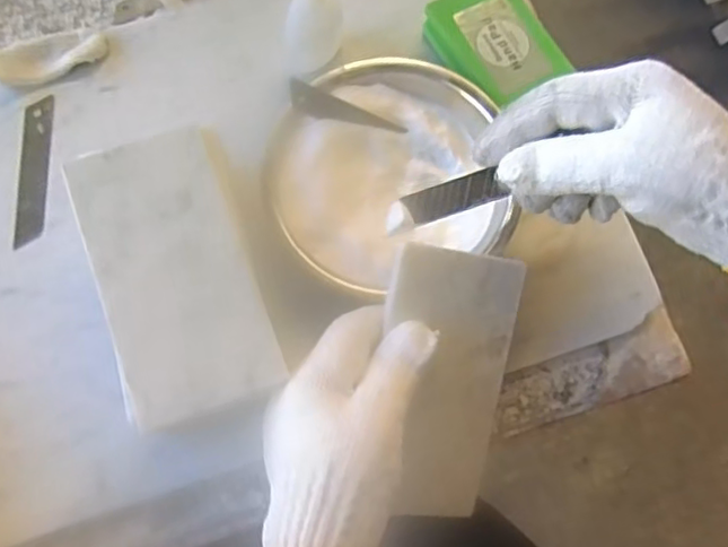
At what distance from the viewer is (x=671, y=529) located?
1.297 meters

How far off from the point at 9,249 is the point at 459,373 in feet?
0.940

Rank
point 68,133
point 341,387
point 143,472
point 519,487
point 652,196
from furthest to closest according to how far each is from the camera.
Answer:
point 519,487 → point 68,133 → point 143,472 → point 341,387 → point 652,196

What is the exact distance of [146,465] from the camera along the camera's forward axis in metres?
0.416

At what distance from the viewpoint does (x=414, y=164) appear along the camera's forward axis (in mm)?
434

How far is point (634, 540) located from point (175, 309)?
1222 mm

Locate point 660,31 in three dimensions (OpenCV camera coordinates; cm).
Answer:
(65.0, -53.0, 150.2)

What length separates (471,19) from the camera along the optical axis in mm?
449

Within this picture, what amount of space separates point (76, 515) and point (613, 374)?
0.336 m

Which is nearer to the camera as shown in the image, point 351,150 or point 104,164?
point 104,164

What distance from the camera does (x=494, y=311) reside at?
39.6cm

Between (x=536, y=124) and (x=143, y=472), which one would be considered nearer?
(x=536, y=124)

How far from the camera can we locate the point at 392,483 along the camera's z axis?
0.348 metres

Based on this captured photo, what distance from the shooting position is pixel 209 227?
1.235 feet

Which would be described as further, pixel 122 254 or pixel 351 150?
pixel 351 150

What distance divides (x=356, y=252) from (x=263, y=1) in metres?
0.208

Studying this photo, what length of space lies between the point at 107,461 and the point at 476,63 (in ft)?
1.089

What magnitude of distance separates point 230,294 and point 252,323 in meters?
0.020

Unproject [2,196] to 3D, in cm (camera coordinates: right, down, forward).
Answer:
(-23.0, -4.9, 45.1)

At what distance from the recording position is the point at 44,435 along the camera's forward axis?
16.26 inches

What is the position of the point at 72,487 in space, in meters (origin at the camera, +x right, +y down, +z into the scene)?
(-0.168, 0.124, 0.411)

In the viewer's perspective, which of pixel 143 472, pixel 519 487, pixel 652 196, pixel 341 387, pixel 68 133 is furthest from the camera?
pixel 519 487

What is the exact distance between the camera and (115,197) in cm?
38.0
